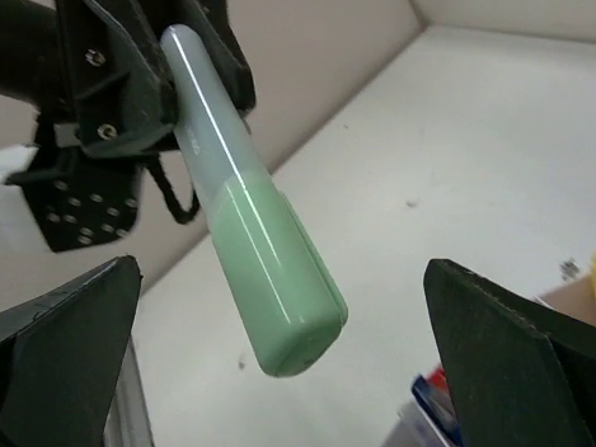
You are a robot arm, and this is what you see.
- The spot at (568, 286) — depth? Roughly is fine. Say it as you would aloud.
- Thirteen inches
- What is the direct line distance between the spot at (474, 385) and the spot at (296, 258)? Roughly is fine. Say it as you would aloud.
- Two inches
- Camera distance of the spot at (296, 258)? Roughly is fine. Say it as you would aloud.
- Five inches
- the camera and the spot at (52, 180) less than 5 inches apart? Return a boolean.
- False
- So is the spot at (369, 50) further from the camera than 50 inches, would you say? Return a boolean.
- False
